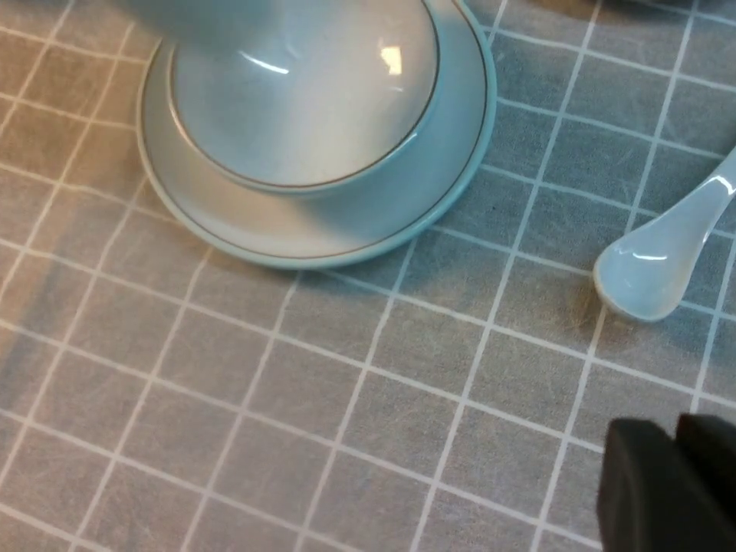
- Is the separation between pixel (x=139, y=529) and the camera under 710 millimeters?
(A) No
(B) Yes
- B
- Compute the norm of the vector from pixel (x=139, y=529) to pixel (x=458, y=343).
(A) 113 millimeters
(B) 169 millimeters
(C) 75 millimeters
- B
- Estimate depth: pixel (x=550, y=122).
(A) 3700 millimeters
(B) 354 millimeters
(C) 774 millimeters
(D) 1692 millimeters
- B
- distance camera pixel (x=277, y=31)
(A) 325 millimeters
(B) 501 millimeters
- A
- What's the distance from my viewpoint to pixel (x=195, y=420)?
(A) 178 millimeters
(B) 625 millimeters
(C) 334 millimeters
(D) 1170 millimeters
- C
- Give me the range from the camera to pixel (x=458, y=343).
(A) 326 millimeters
(B) 152 millimeters
- A
- Which is at a greater distance from the camera, pixel (x=668, y=323) or pixel (x=129, y=160)?
(A) pixel (x=668, y=323)
(B) pixel (x=129, y=160)
- B
